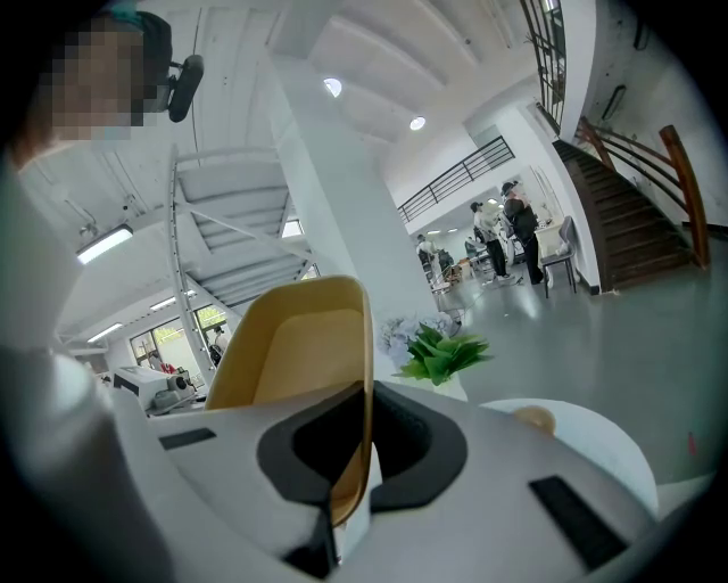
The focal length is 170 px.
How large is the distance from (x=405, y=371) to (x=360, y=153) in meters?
0.662

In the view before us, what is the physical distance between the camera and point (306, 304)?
0.546 ft

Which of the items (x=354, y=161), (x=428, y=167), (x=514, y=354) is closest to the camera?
(x=354, y=161)

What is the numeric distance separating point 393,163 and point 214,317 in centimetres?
685.6

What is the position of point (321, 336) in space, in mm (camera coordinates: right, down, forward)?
(-41, 40, 156)

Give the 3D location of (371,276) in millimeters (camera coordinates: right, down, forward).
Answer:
(15, -43, 418)

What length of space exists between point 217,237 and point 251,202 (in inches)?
14.16

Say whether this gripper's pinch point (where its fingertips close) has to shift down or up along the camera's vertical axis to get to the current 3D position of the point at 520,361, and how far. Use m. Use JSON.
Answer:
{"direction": "down", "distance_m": 0.525}

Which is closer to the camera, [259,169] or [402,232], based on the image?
[402,232]

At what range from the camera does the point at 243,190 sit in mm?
697

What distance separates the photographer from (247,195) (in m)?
0.738

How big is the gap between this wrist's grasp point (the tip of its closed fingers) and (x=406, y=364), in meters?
0.218

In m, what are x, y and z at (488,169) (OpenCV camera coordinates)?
(3.340, -3.375, 3.448)

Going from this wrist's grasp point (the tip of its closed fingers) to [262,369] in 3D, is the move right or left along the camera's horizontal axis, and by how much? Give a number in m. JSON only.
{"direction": "left", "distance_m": 0.090}

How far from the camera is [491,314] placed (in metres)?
1.954

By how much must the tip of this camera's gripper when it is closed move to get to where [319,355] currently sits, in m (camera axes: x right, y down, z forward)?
(-0.035, 0.003, 0.041)

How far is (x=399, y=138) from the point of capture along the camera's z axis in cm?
380.5

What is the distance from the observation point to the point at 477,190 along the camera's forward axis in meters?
3.915

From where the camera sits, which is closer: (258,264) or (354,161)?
(354,161)

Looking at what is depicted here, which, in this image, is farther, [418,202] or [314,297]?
[418,202]

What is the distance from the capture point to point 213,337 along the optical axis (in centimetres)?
363.7

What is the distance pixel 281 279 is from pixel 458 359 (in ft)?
3.890

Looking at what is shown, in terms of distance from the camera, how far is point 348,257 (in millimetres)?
402

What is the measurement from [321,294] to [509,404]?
551 mm

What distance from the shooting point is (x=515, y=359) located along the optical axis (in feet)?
3.785

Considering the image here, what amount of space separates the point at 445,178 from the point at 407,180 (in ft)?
3.781

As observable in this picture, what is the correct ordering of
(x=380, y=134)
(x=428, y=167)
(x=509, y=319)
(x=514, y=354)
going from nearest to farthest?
(x=514, y=354) < (x=509, y=319) < (x=380, y=134) < (x=428, y=167)
